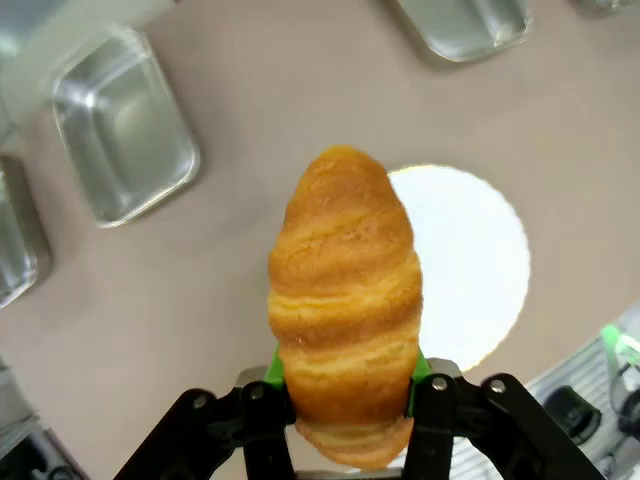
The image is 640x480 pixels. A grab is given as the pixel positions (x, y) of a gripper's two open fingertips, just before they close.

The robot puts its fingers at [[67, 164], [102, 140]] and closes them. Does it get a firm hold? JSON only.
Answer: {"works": true}

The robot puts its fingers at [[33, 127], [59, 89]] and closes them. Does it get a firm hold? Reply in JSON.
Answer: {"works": false, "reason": "finger_hits_object"}

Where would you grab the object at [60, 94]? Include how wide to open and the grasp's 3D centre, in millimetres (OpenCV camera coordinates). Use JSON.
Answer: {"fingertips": [[135, 193], [152, 226]], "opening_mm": 38, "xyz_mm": [-178, -36, 336]}

